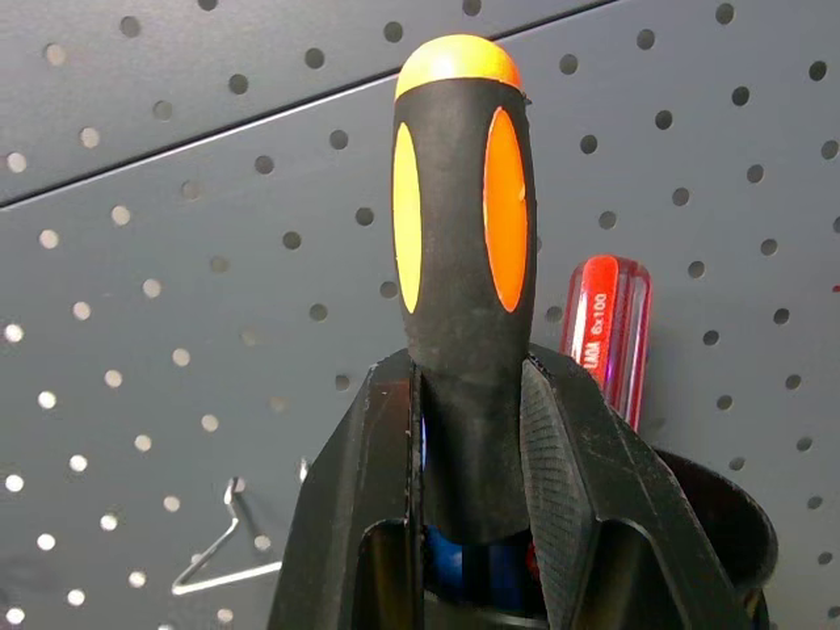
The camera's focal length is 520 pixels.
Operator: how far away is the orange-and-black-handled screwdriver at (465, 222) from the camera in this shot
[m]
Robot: 0.083 meters
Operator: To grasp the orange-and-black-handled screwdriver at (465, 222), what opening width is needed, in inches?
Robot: 0.9 inches
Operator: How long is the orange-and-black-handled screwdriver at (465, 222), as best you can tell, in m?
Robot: 0.086 meters
